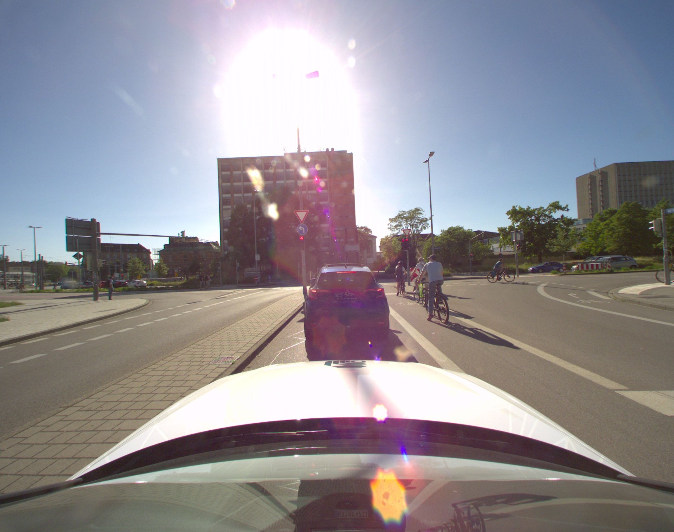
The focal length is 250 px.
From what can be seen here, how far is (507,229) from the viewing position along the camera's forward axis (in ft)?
157

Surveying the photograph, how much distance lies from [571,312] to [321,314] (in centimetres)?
778

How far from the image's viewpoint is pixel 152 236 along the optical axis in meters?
23.6

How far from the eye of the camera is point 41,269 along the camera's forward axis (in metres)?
49.4

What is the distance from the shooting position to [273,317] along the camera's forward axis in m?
7.18

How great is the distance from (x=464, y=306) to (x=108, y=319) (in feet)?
42.8

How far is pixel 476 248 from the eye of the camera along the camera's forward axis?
45335 mm

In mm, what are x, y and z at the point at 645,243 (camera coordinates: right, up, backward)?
(53370, 3754, -44331)

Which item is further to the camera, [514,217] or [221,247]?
[221,247]

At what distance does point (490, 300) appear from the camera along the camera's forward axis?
33.6 ft

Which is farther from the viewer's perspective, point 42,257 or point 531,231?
point 42,257

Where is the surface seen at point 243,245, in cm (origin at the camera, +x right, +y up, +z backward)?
(-1961, 384, -5055)

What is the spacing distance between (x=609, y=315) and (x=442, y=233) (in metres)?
41.1

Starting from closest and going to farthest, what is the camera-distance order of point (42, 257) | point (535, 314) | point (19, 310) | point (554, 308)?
point (535, 314)
point (554, 308)
point (19, 310)
point (42, 257)

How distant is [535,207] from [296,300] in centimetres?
5526

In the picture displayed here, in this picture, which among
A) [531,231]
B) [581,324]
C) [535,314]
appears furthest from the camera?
[531,231]

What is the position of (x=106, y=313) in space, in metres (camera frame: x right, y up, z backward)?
(-9.81, -2.03, -10.50)

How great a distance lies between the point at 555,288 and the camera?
517 inches

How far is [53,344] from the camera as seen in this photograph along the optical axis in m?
5.98

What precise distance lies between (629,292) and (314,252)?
5726cm

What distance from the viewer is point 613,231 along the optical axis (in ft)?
146

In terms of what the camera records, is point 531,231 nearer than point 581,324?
No

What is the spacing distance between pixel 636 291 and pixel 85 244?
3301 centimetres
